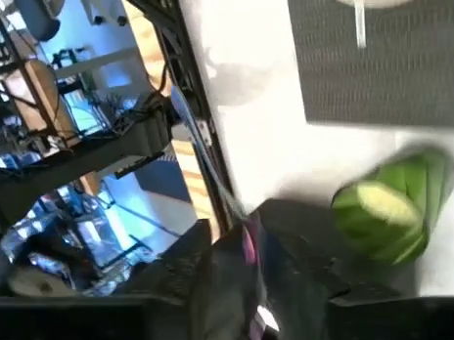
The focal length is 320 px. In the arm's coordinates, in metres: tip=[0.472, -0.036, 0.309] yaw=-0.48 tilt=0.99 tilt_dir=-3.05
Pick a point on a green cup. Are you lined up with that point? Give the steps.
Green cup: pixel (393, 204)
Where the gripper would land, going straight down: right of the image
Error right in the image ≈ 0.004 m
Error up in the image ≈ -0.138 m
Image right, in the arm's axes = (cos(yaw), sin(yaw)) = (cos(-0.48), sin(-0.48)) = (0.887, -0.462)
Image up, in the arm's axes = (-sin(yaw), cos(yaw)) = (0.462, 0.887)
Move = error right × image right + error up × image up = 0.004 × (0.887, -0.462) + (-0.138) × (0.462, 0.887) = (-0.060, -0.124) m
Target = tip + move = (0.472, -0.036) + (-0.060, -0.124) = (0.412, -0.160) m
Distance to move = √((-0.060)² + (-0.124)²) = 0.138 m
Lined up (within 0.02 m)? 0.138 ≥ 0.02, so no
